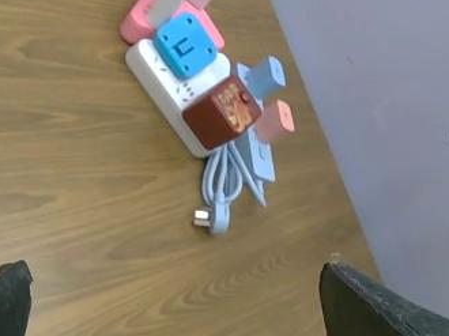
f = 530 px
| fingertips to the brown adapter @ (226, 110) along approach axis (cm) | 36 |
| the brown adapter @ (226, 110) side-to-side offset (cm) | 4 right |
